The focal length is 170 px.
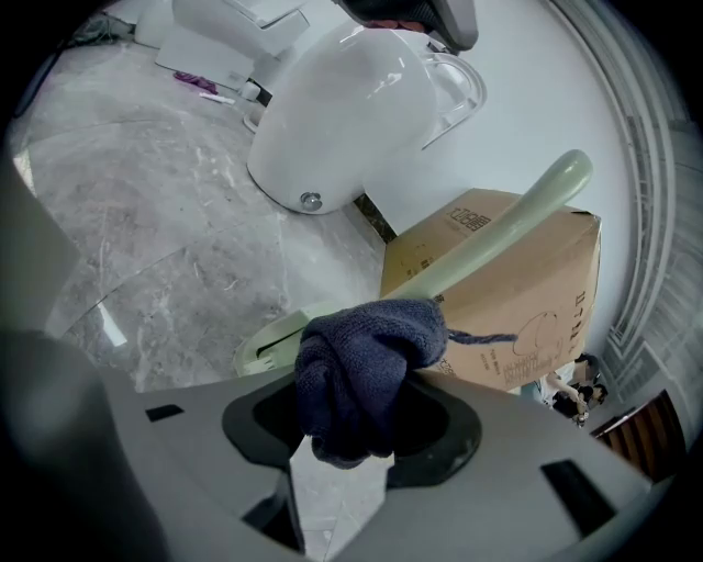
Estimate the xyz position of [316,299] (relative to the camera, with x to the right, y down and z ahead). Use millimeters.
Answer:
(-75, 35, 342)

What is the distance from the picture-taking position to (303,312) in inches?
6.08

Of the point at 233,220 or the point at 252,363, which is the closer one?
the point at 252,363

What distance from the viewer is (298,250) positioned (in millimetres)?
368

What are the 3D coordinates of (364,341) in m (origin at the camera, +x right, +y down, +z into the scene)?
(0.005, 0.026, 0.070)

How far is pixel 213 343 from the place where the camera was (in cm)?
16.0

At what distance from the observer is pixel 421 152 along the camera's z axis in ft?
2.443

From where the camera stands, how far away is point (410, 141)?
1.038ft

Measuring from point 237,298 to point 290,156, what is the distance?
0.996 ft

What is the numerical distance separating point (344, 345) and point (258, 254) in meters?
0.278

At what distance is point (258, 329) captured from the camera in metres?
0.218

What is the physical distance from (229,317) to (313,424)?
19.1cm

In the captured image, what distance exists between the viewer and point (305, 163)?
30.6 cm

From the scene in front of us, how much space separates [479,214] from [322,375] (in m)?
0.706

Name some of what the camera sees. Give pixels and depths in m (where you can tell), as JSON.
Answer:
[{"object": "grey marble floor", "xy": [143, 221]}, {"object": "pale green toilet brush", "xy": [499, 232]}, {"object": "bunched navy cloth", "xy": [368, 367], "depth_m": 0.067}]

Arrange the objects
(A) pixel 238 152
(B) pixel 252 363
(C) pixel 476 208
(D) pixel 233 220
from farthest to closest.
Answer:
(C) pixel 476 208
(A) pixel 238 152
(D) pixel 233 220
(B) pixel 252 363

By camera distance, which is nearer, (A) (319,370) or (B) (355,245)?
(A) (319,370)

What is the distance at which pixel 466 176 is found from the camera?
75.0 centimetres
